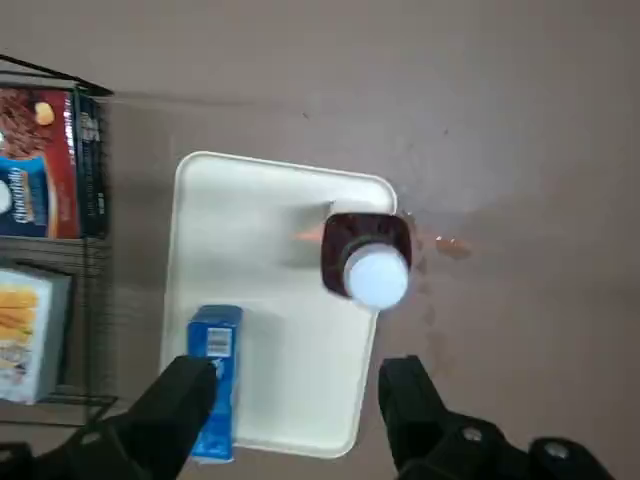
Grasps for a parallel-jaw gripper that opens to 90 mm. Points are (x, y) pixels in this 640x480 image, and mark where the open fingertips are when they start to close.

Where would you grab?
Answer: [[336, 313], [408, 219]]

